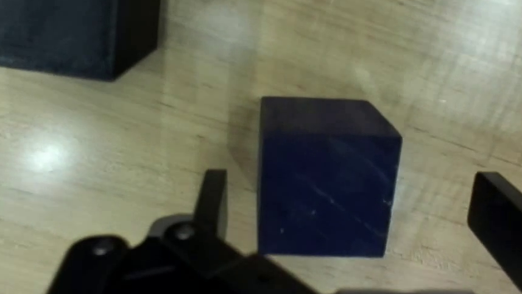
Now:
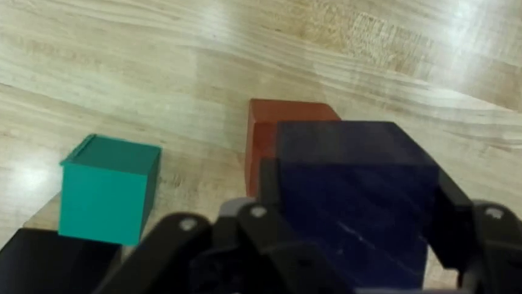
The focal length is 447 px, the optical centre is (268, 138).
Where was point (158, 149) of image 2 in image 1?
out of view
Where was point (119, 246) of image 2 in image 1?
out of view
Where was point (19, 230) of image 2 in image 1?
out of view
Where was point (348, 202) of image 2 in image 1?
moved
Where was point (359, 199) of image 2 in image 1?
moved
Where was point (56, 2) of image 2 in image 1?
out of view
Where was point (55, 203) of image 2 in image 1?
out of view
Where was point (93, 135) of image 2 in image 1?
out of view
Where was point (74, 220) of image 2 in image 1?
out of view
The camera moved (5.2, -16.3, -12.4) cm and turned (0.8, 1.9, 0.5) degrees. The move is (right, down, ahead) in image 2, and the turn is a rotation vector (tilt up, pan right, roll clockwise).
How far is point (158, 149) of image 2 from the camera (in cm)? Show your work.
Same point in image 1: out of view, so can't triangulate
Depth by eye ≈ 27.8 cm
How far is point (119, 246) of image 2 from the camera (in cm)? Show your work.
Same point in image 1: out of view, so can't triangulate
Depth by eye ≈ 29.1 cm
